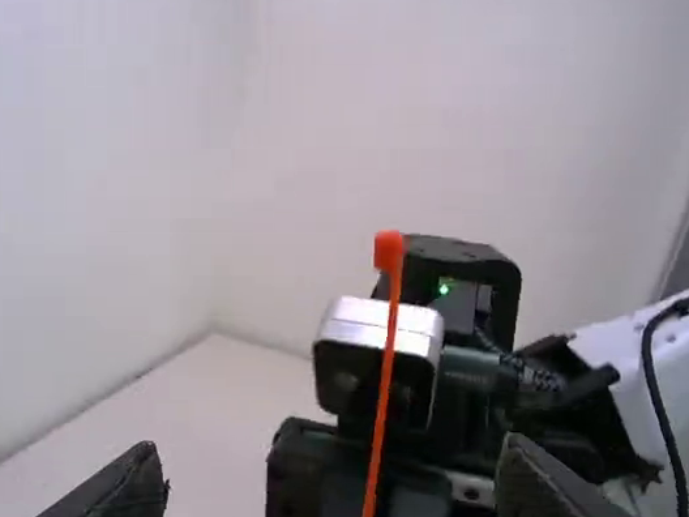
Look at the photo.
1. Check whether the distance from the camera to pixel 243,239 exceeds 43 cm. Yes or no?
Yes.
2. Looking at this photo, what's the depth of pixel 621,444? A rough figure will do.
27 cm.
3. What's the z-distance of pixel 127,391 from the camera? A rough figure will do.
79 cm.
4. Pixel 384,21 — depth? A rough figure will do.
87 cm.
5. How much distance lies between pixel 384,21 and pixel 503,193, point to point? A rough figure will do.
35 cm.
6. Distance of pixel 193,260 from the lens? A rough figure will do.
95 cm.
